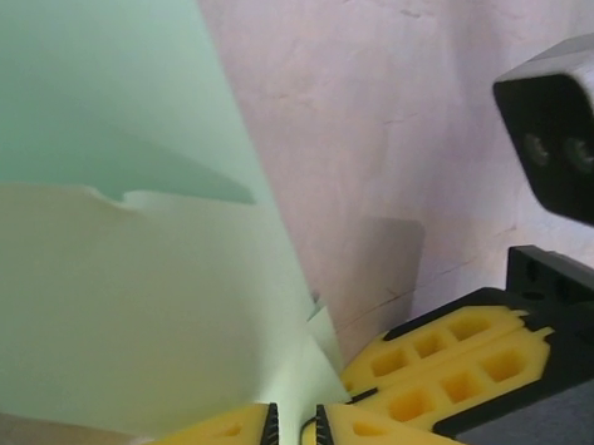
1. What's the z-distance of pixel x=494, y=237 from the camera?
20.4 cm
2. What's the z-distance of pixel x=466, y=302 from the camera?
14.3 cm
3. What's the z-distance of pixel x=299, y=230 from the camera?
11.3 cm
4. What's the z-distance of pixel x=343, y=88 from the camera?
11.4 cm
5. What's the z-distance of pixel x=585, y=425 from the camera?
9.9 cm
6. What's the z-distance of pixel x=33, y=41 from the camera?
6.5 cm
